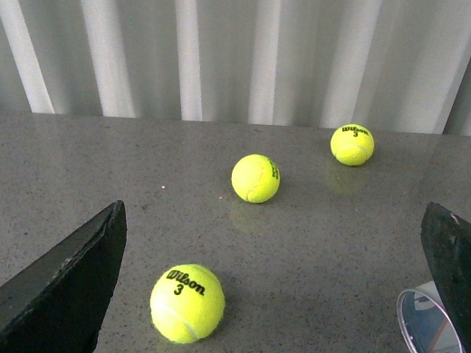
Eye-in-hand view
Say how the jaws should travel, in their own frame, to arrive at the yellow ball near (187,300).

left by 53 millimetres; down by 207 millimetres; forward by 124 millimetres

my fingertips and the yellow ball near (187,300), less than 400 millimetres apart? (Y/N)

Y

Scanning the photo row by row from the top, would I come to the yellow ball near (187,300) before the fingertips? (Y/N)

N

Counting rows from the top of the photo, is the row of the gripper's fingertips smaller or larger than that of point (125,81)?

larger

